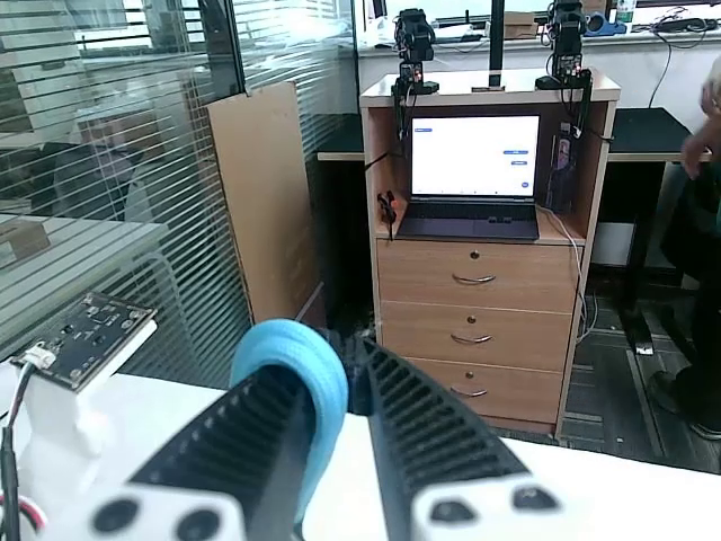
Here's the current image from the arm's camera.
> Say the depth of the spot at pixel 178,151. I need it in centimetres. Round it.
The camera is 112 centimetres from the spot at pixel 178,151.
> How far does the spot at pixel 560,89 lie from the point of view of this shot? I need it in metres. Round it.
The camera is 1.14 metres from the spot at pixel 560,89.
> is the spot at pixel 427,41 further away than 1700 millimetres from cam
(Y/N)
N.
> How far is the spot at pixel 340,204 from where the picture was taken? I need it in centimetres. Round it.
The spot at pixel 340,204 sits about 202 centimetres away.
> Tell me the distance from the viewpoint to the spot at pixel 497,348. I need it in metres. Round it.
Maybe 1.52 metres.
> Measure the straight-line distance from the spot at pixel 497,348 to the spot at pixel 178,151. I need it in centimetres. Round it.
102 centimetres
